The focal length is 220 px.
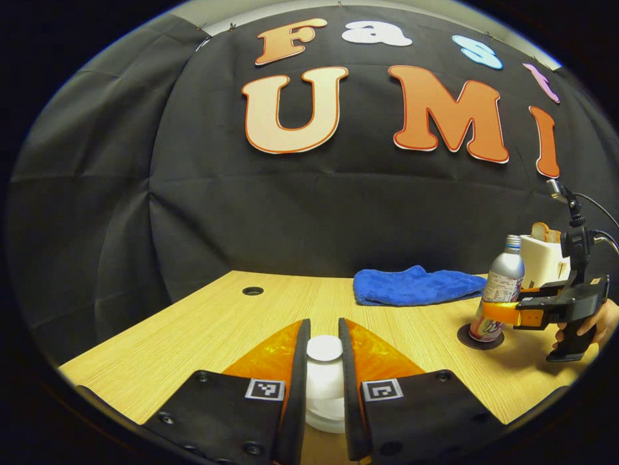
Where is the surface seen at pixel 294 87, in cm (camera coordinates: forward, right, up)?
(47.4, -5.0, 47.0)

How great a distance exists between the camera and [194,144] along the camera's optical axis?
0.549 meters

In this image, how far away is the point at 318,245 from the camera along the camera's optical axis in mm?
596

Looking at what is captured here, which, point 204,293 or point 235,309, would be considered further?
point 204,293

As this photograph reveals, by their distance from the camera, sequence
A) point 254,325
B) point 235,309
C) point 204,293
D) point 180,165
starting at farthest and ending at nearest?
point 180,165 → point 204,293 → point 235,309 → point 254,325

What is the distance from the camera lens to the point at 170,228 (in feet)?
1.932

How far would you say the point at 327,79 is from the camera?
442 mm

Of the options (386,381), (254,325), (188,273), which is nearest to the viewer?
(386,381)

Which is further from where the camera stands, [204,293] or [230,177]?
[230,177]

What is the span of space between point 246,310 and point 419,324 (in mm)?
351

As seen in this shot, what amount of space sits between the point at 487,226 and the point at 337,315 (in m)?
0.508

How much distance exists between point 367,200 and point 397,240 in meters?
0.148

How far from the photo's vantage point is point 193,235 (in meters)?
0.620

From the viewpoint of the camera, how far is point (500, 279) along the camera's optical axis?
0.205 meters

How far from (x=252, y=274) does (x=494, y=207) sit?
0.778 m

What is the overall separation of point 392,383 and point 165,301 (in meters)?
0.801

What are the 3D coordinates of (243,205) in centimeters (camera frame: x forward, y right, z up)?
(59.5, -19.2, 9.0)

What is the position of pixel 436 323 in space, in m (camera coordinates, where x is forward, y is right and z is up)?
(0.318, 0.239, -0.196)

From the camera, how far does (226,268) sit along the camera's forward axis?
0.676 m

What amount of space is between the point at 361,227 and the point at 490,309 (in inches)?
15.45

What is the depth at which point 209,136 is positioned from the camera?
1.797ft

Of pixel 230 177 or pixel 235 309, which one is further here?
pixel 230 177

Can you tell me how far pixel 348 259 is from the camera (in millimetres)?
592
